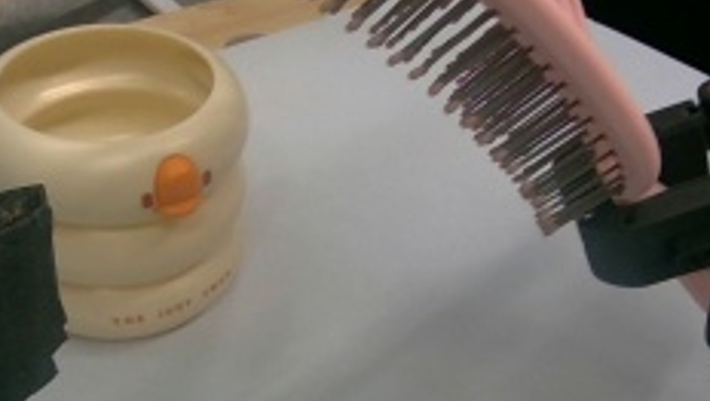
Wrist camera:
Question: How far is the spot at (182, 19) beyond the spot at (705, 166) as seen from the camera (inches)? Leave out the unit.
Answer: 13.2

Question: Let me know the depth of the spot at (191, 258). In inches, please. Leave out the unit.
Answer: 10.1

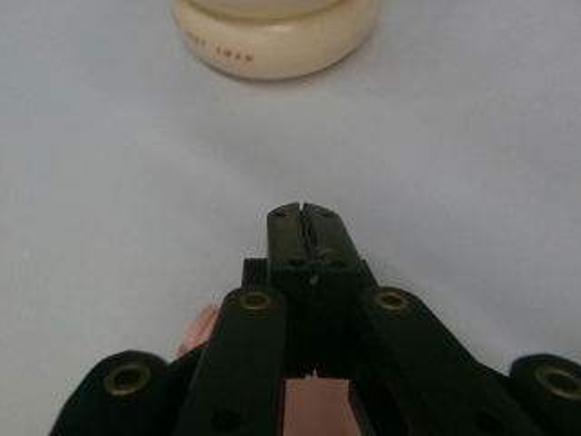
Question: How far is the spot at (138, 144) beyond the spot at (231, 335) as seen from the camera (inches)? Leave out the unit.
Answer: 4.3

Question: Let me know the depth of the spot at (198, 122). In inches, please. Leave out the unit.
Answer: 7.0

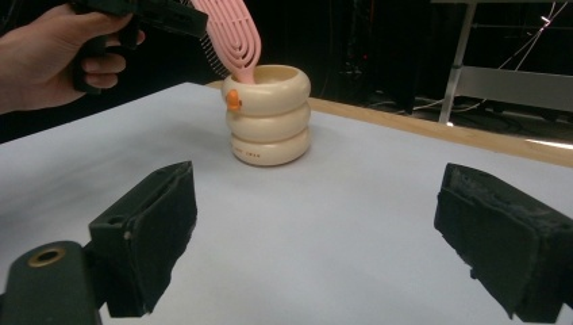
Question: How far is the spot at (545, 130) beyond the spot at (312, 176) as seen from the camera (inches)? Leave out the unit.
Answer: 51.0

Question: Let me know the depth of the spot at (58, 92). In inches, please. Leave out the unit.
Answer: 11.1

